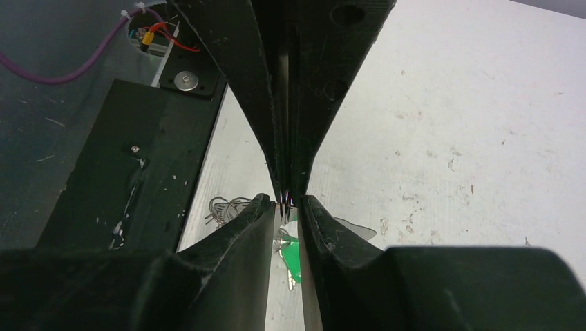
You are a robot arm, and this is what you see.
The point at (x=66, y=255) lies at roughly 34 millimeters from the camera.
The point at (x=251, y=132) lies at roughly 381 millimeters from the camera.
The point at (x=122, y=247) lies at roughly 311 millimeters from the camera.
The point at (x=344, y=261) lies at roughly 67 millimeters from the camera.
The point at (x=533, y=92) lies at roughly 478 millimeters from the camera.
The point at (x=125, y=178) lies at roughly 335 millimeters from the camera.
